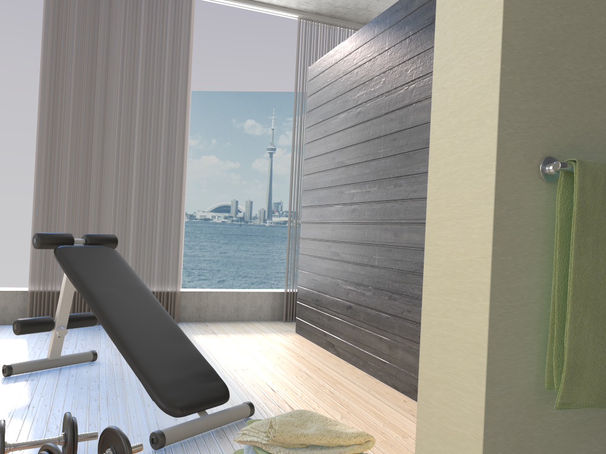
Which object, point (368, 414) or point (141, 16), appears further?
point (141, 16)

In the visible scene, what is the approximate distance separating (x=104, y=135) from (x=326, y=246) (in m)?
1.97

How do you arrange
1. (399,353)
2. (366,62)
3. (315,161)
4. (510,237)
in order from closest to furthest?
(510,237)
(399,353)
(366,62)
(315,161)

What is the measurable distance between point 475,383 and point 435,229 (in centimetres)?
30

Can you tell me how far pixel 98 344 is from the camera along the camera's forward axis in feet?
11.4

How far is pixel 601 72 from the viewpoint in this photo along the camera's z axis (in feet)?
3.23

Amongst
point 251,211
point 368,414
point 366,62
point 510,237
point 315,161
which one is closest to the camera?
point 510,237

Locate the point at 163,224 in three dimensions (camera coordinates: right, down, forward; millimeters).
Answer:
(-1143, -17, 4284)

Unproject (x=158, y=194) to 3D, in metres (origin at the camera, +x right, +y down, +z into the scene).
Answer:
(-1.18, -0.27, 4.29)

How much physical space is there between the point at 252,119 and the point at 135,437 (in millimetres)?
33425

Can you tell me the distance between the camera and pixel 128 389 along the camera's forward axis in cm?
258

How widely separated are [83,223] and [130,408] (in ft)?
7.04

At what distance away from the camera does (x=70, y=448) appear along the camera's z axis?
1677mm

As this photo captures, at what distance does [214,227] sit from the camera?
3467 cm

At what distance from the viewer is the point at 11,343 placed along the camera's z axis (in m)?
3.40

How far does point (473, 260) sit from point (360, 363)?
235cm

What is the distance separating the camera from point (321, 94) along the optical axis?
13.0ft

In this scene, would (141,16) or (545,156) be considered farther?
(141,16)

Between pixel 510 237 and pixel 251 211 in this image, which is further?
pixel 251 211

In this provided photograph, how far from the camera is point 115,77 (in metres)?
4.13

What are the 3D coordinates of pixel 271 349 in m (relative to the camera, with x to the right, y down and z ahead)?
(-0.22, 0.84, 3.58)

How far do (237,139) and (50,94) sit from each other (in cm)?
3103

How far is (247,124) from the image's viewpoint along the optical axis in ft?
113
